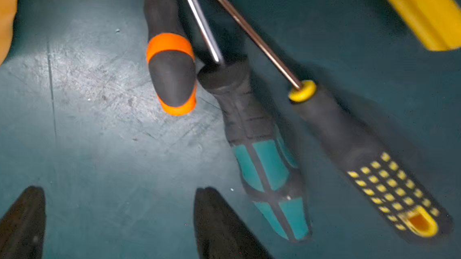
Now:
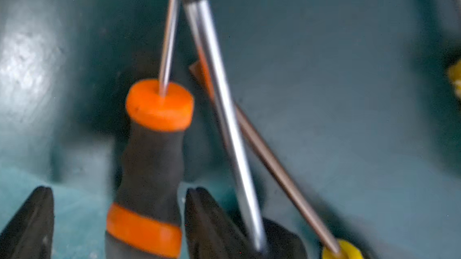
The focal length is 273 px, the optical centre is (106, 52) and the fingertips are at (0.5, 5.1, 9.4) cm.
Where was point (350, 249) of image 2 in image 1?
[307, 83]
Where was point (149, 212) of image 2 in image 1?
[158, 29]
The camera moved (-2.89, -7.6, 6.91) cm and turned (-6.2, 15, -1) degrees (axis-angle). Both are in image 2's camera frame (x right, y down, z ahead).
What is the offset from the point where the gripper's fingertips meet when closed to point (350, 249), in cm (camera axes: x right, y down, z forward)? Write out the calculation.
Same point in image 1: (307, 83)
Lens distortion: small
With the camera's turn undone = (307, 83) rotated by (6.2, -15, 1) degrees = (212, 53)
Shift in y = 53 - 249 = -196 px
Pixels from centre = 53 - 52 = 1 px
Depth = (focal length · move down - pixels from centre · move ahead) / shift = (273 · (-7.6) - 1 · 6.91) / (-196) = (-2074.8 - 6.91) / (-196) = -2081.71 / (-196) = 10.6 cm
Right of the camera ≈ 9.5 cm
Down from the camera ≈ 7.2 cm
From the fingertips = (right, down, depth) - fingertips = (9.5, 7.2, 10.6) - (0.5, 5.1, 9.4) = (9.0, 2.1, 1.2) cm
Between the fingers? no
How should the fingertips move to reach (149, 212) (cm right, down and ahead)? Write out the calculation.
Same point in image 1: (158, 29)
Lens distortion: small
With the camera's turn undone = (158, 29) rotated by (6.2, -15, 1) degrees = (87, 0)
Shift in y = 0 - 212 = -212 px
Pixels from centre = 0 - 52 = -52 px
Depth = (focal length · move down - pixels from centre · move ahead) / shift = (273 · (-7.6) - (-52) · 6.91) / (-212) = (-2074.8 - (-359.32)) / (-212) = -1715.48 / (-212) = 8.1 cm
Right of the camera ≈ 1.3 cm
Down from the camera ≈ 4.4 cm
From the fingertips = (right, down, depth) - fingertips = (1.3, 4.4, 8.1) - (0.5, 5.1, 9.4) = (0.8, -0.7, -1.3) cm
Between the fingers? maybe
